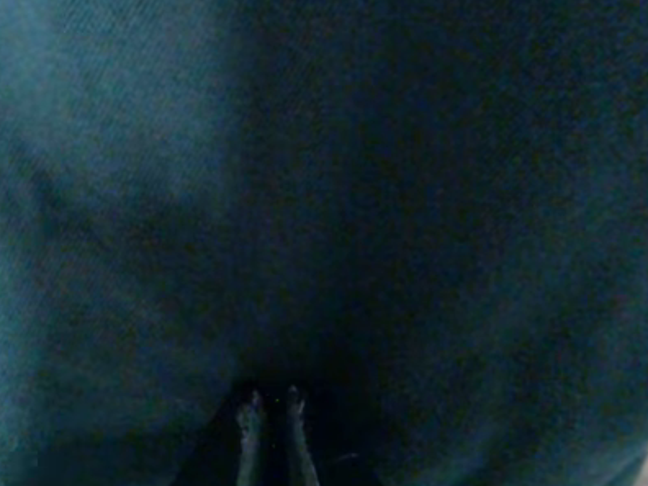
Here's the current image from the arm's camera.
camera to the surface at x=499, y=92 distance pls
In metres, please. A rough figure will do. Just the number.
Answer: 0.09
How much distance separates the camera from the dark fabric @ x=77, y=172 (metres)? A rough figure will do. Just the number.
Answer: 0.09
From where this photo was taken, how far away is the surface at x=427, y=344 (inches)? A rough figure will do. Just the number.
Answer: 4
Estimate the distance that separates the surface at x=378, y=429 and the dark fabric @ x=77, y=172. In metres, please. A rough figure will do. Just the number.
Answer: 0.07
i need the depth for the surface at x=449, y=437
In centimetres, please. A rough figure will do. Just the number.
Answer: 11
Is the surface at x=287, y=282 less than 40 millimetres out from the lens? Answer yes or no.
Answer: no
